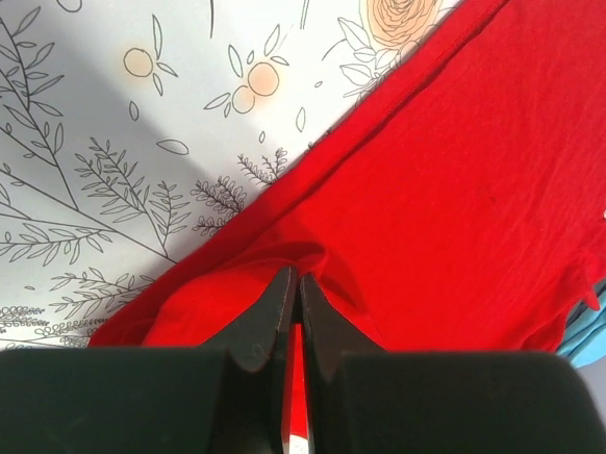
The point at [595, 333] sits fifty-nine centimetres from the camera.
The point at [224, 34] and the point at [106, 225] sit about eight centimetres from each other.
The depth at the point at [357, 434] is three centimetres.
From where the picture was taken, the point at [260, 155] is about sixteen centimetres away.
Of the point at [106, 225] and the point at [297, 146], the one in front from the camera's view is the point at [106, 225].
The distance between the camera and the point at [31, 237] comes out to thirteen centimetres.
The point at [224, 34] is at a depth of thirteen centimetres.
